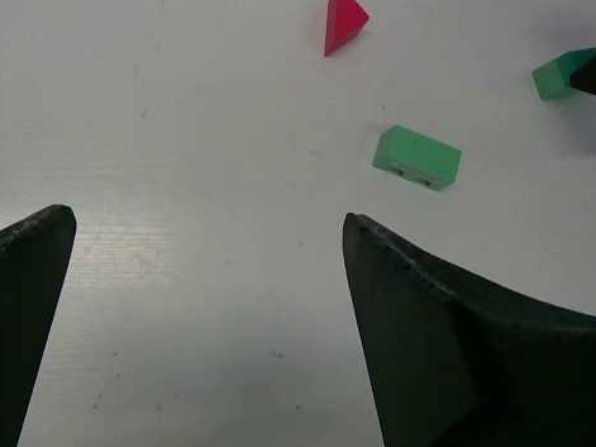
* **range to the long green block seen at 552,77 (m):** 0.440
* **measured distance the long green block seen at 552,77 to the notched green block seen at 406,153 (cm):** 17.2
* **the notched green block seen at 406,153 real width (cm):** 3.7
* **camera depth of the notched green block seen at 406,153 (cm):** 39.0
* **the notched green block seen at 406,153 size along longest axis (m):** 0.065
